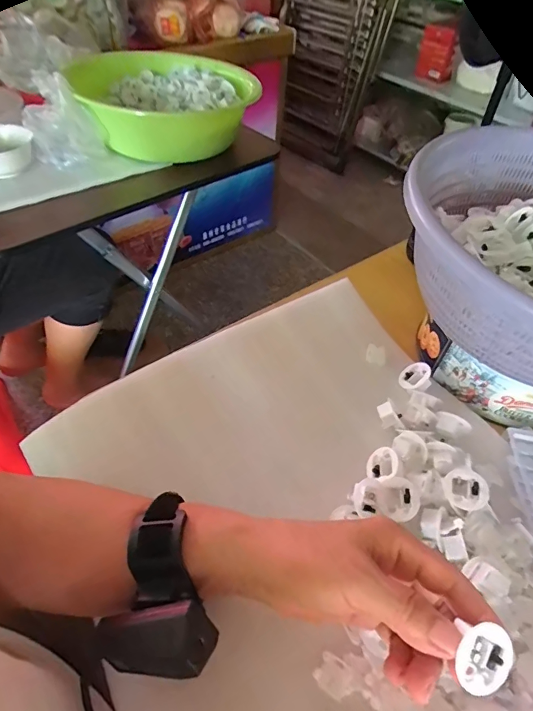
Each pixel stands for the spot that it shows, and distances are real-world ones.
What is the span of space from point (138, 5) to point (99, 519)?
1.25 metres

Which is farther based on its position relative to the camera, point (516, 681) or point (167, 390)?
point (167, 390)

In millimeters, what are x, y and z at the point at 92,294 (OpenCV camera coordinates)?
(-363, -126, 893)

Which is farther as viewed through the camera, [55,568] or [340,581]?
[55,568]

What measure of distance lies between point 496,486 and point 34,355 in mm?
1188

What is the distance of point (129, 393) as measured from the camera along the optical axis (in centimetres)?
39.5

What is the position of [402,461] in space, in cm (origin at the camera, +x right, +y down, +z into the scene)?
(11.5, 8.9, 36.2)

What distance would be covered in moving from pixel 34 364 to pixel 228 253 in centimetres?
84.1

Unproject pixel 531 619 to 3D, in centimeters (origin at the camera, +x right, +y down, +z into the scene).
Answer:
(18.7, 18.7, 30.3)

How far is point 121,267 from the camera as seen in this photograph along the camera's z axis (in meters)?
0.90

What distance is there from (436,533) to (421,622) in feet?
0.38

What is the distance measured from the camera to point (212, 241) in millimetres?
1665

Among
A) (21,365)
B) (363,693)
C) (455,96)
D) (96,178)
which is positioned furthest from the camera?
(455,96)

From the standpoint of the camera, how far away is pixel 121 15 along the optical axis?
1.12 m

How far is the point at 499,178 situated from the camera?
1.450 ft

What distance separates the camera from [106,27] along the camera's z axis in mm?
1108

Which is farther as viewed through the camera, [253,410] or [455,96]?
[455,96]

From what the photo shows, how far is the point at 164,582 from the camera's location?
265 millimetres

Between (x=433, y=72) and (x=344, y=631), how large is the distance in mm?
2297

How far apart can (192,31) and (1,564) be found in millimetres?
1398

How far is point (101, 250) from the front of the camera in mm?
838

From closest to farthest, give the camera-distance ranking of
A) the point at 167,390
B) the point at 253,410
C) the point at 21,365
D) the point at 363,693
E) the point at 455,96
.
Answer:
the point at 363,693
the point at 167,390
the point at 253,410
the point at 21,365
the point at 455,96

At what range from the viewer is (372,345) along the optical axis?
18.10 inches
